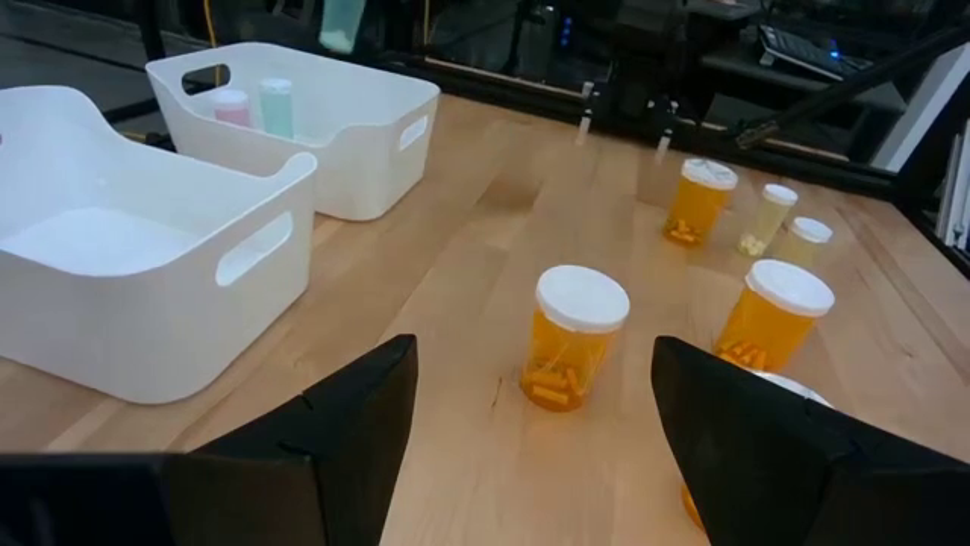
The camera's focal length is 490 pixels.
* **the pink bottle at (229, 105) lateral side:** left
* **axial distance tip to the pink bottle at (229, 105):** 11.8 inches
